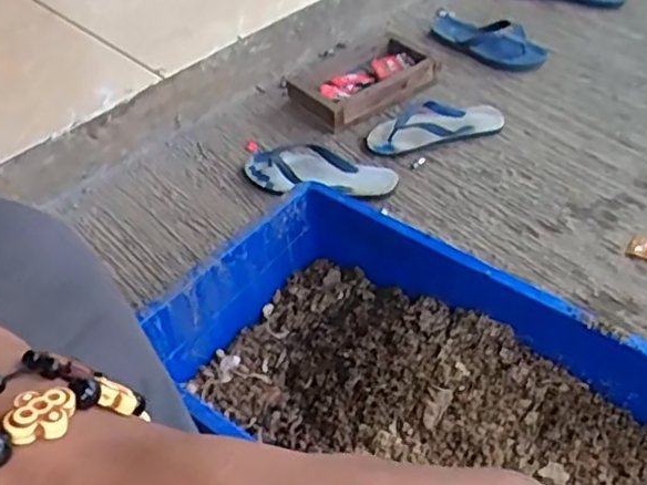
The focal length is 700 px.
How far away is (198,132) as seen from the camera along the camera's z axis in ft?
4.247

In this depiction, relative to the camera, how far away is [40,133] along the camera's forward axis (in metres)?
1.173

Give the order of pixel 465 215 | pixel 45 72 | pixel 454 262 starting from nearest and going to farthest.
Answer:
pixel 454 262
pixel 465 215
pixel 45 72

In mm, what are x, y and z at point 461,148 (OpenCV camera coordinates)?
(241, -164, 1215)

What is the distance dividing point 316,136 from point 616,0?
777 mm

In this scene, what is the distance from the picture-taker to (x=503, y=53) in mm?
1389

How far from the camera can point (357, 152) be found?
4.032 ft

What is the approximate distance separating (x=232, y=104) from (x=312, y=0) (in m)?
0.300

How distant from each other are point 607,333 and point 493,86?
0.773 meters

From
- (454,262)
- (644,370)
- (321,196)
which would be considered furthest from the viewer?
(321,196)

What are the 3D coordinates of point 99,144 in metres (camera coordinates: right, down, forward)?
(-0.393, -0.172, 1.221)

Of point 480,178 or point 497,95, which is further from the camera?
point 497,95

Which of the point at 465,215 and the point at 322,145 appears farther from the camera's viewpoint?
the point at 322,145

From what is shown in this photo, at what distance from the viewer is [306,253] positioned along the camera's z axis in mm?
940

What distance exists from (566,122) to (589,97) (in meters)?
0.081

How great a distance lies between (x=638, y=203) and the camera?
110.7 cm

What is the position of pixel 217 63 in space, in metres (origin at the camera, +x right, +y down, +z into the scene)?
(-0.202, -0.342, 1.333)

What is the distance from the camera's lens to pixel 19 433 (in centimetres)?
11.4

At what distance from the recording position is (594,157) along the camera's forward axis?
1158 millimetres

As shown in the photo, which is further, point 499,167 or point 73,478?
point 499,167

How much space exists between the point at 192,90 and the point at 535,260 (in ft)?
2.288

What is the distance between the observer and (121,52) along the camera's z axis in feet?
4.406

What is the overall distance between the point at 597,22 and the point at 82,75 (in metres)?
1.055
